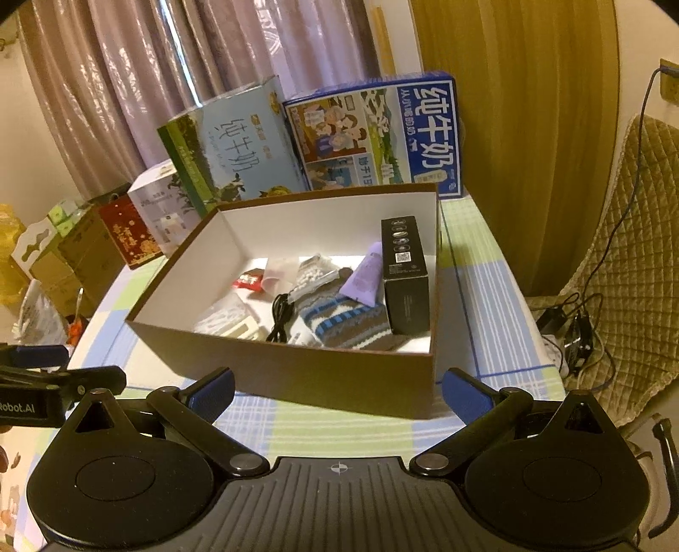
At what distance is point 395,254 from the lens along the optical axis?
32.5 cm

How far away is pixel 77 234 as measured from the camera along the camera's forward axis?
944 millimetres

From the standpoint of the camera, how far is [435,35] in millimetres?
401

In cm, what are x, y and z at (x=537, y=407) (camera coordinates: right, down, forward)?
(5.9, 3.4, 7.6)

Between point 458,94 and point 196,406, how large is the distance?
2.058ft

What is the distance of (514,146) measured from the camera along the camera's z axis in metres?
0.54

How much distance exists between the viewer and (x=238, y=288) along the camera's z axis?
0.49 metres

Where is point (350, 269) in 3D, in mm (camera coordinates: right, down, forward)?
(16, -33, 424)

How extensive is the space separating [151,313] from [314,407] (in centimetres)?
23.3

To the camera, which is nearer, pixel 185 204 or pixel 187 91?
pixel 185 204

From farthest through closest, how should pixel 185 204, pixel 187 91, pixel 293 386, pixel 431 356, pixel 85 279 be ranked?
1. pixel 187 91
2. pixel 85 279
3. pixel 185 204
4. pixel 293 386
5. pixel 431 356

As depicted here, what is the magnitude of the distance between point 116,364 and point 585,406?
1.913 ft

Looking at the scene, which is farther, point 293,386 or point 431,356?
point 293,386

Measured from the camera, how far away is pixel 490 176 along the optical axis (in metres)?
0.60

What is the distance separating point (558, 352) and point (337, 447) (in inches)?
21.56

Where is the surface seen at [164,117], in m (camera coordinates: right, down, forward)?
(-0.820, -0.832, 1.161)

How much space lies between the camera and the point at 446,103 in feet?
1.35

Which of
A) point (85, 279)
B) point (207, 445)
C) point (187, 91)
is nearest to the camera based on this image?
point (207, 445)

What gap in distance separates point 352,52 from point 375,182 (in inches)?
36.42

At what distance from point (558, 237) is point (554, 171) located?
204 mm

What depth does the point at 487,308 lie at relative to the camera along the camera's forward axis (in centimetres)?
35.6

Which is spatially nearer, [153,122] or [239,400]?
[239,400]

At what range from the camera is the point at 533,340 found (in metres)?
0.31
